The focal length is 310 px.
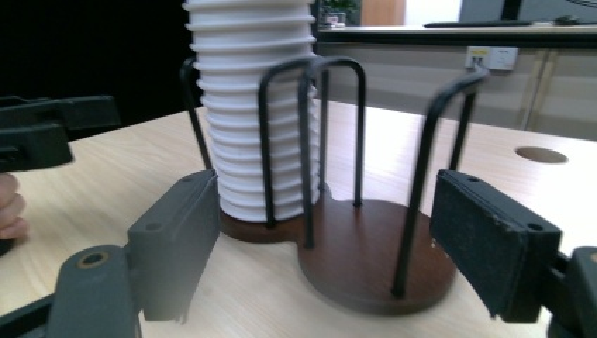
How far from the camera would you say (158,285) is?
0.07 metres

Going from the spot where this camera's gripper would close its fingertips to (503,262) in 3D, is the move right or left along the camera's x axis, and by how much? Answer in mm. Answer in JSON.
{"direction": "right", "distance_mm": 39}

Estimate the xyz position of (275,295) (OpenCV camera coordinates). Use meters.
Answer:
(-0.013, 0.077, 0.187)

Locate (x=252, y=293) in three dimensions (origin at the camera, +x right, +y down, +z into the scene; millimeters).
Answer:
(-28, 77, 189)

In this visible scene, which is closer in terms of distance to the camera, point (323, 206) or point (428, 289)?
point (428, 289)

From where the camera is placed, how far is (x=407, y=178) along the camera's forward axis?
1.035ft

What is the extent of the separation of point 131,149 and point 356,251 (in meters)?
0.35

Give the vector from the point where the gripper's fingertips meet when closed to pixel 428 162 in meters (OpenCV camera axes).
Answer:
(0.047, -0.011, 0.016)

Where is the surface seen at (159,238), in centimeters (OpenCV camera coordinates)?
(-2.9, 1.5, 6.4)

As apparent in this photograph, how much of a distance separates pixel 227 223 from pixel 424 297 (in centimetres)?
14.6

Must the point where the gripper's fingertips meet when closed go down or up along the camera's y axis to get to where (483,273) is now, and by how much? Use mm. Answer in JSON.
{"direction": "down", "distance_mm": 19}

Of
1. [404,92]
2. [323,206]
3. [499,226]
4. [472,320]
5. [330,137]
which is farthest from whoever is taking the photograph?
[404,92]

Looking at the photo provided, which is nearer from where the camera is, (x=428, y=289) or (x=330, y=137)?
(x=428, y=289)

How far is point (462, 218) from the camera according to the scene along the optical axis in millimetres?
87

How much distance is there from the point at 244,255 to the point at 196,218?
14.9 centimetres

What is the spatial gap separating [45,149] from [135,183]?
163mm

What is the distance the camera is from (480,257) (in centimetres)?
7.9

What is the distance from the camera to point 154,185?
324mm

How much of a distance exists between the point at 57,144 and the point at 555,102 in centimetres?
148.4

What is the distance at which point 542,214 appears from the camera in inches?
9.71

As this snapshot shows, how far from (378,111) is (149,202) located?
1.286 ft

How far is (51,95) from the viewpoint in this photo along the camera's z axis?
60.2 cm

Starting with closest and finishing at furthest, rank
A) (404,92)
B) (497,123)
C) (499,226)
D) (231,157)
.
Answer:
1. (499,226)
2. (231,157)
3. (497,123)
4. (404,92)

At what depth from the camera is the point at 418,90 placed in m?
1.44

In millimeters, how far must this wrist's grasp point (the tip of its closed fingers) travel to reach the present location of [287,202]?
121

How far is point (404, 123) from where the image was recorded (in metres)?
0.47

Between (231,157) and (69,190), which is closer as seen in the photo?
(231,157)
